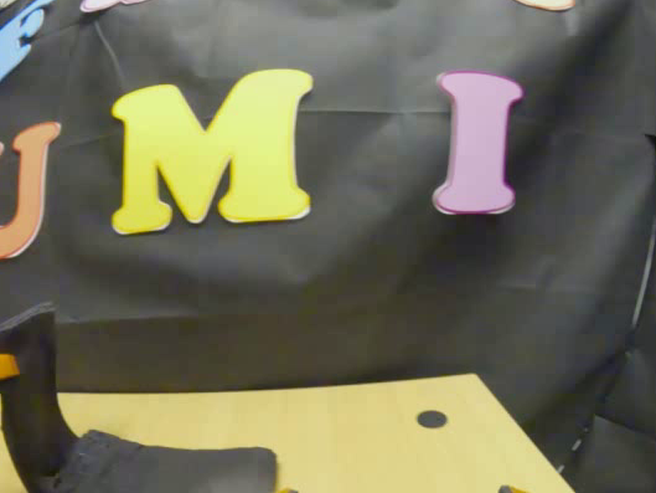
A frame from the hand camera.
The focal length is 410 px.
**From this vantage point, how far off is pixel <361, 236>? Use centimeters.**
66.4 cm

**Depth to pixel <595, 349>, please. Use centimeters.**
73.3 cm

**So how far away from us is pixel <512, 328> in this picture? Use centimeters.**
73.8 cm

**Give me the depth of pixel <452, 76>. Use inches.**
25.1 in

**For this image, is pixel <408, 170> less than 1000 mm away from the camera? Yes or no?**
yes

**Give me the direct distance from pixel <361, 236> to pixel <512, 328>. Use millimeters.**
388 mm

